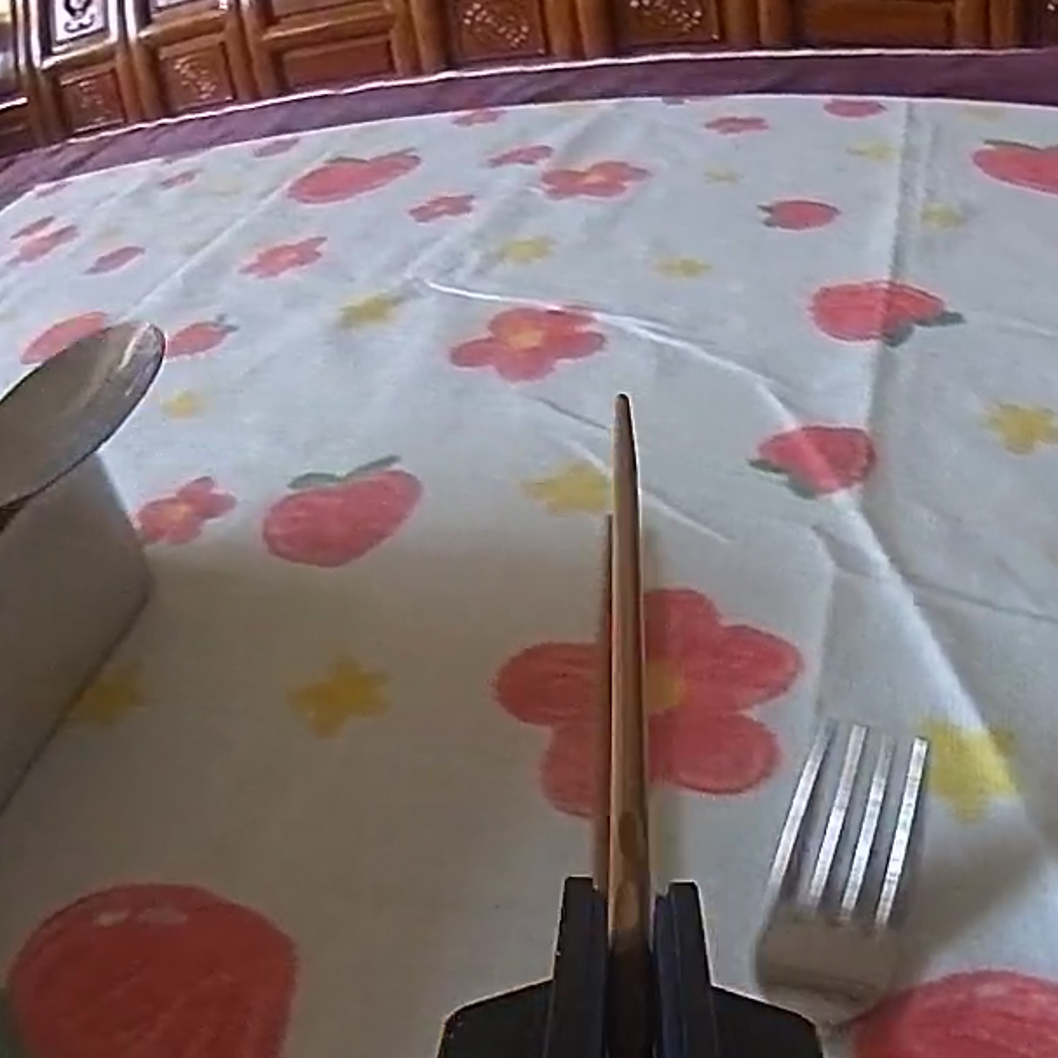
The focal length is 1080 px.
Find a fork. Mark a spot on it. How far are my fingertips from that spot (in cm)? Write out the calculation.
Where the fingertips would meet: pixel (637, 949), depth ≈ 12.9 cm
Fork: pixel (823, 959), depth ≈ 19.0 cm
Ahead = object depth - fingertip depth = 19.0 - 12.9 = 6.1 cm
Right of the fingertips ≈ 3.5 cm
Down from the fingertips ≈ 2.0 cm
Straight-line distance = sqrt(ahead^2 + right^2 + down^2) = sqrt(6.1^2 + 3.5^2 + 2.0^2) = 7.3 cm
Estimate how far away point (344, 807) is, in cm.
23.4
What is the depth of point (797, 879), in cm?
20.5
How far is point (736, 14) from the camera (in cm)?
108.7
